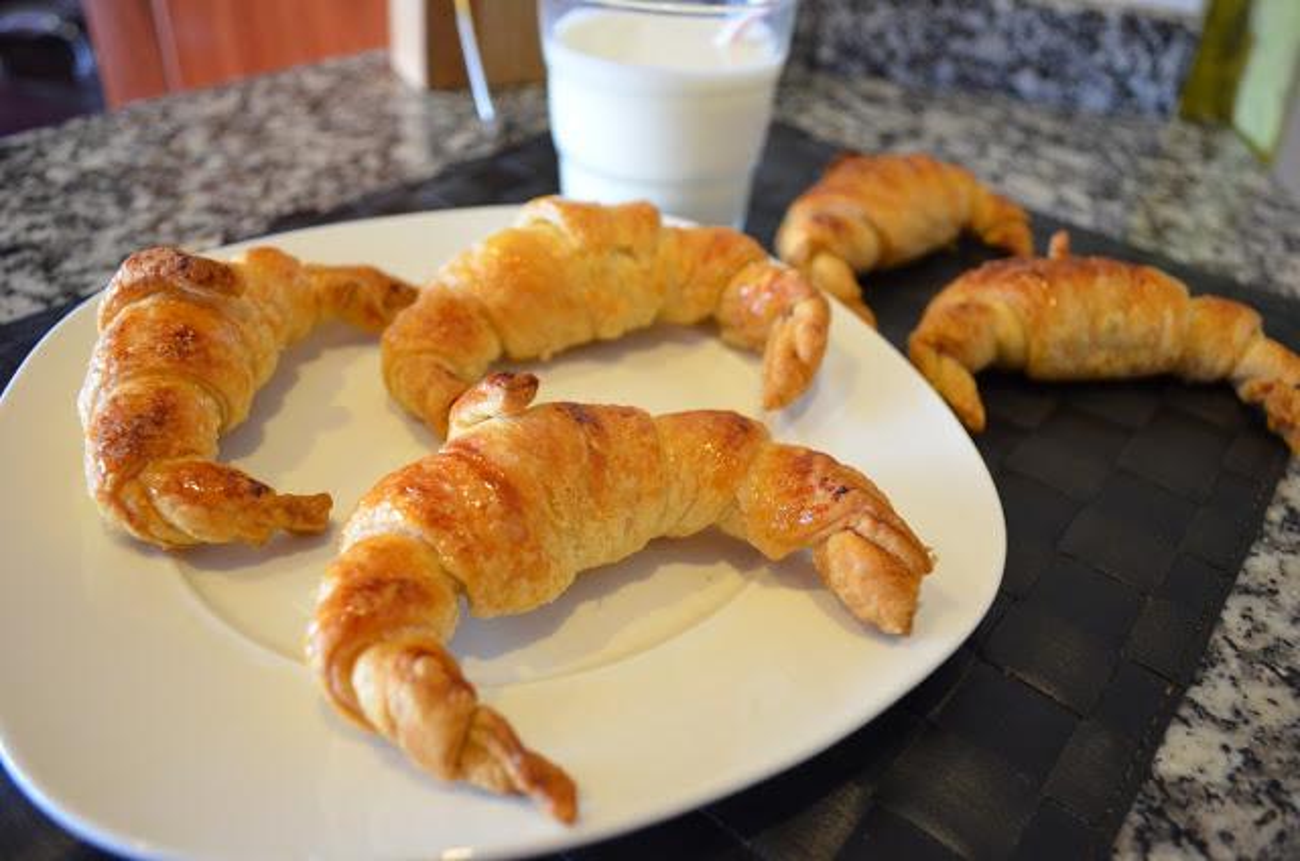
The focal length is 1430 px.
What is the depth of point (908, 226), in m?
0.467
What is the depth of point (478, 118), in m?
0.572
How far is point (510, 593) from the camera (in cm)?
30.5
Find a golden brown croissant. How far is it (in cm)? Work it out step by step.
Position in the image: (557, 533)
Endpoints: (313, 630), (856, 472)
Apparent span = √((856 − 313)² + (630 − 472)²) = 566 px
Real span ≈ 12.2 cm
Depth = focal length × real span / apparent span = 1430 × 12.2 / 566 = 30.8 cm
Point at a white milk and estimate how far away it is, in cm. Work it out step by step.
Position in the image: (661, 110)
Endpoints: (549, 74), (762, 143)
Apparent span = √((762 − 549)² + (143 − 74)²) = 224 px
Real span ≈ 7.2 cm
Depth = focal length × real span / apparent span = 1430 × 7.2 / 224 = 46.0 cm
